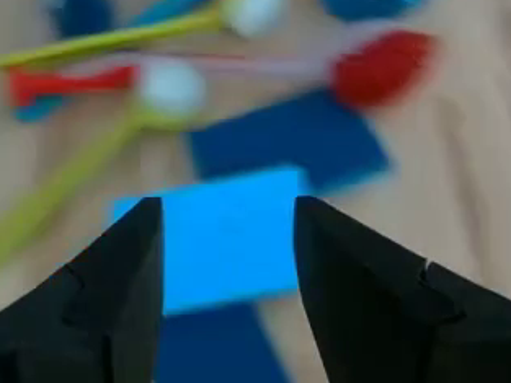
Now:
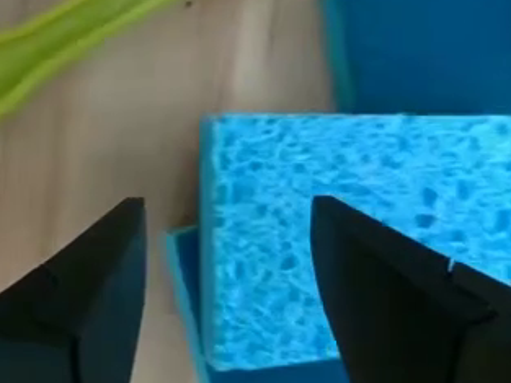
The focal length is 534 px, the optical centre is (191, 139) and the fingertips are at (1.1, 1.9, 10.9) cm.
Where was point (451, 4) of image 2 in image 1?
[252, 127]
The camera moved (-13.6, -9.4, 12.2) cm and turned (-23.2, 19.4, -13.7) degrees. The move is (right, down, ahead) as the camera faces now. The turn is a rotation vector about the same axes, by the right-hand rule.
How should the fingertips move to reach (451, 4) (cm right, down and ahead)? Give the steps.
Match in image 1: (252, 127)
Lens distortion: small
With the camera's turn undone = (252, 127) rotated by (23.2, -19.4, 13.7) degrees = (95, -113)
Disparity in x = 95 - 451 = -356 px
Pixels from centre = 95 - 191 = -96 px
Depth = (focal length * move right - pixels from centre * move ahead) / disparity = (534 * (-13.6) - (-96) * 12.2) / (-356) = (-7262.4 - (-1171.2)) / (-356) = -6091.2 / (-356) = 17.1 cm
Right of the camera = (x - centre x) * depth / focal length = (451 - 191) * 17.1 / 534 = 8.3 cm
Down from the camera = (y - centre y) * depth / focal length = (4 - 139) * 17.1 / 534 = -4.3 cm
Offset = (right, down, depth) - fingertips = (8.3, -4.3, 17.1) - (1.1, 1.9, 10.9) = (7.2, -6.2, 6.2) cm
Between the fingers? no
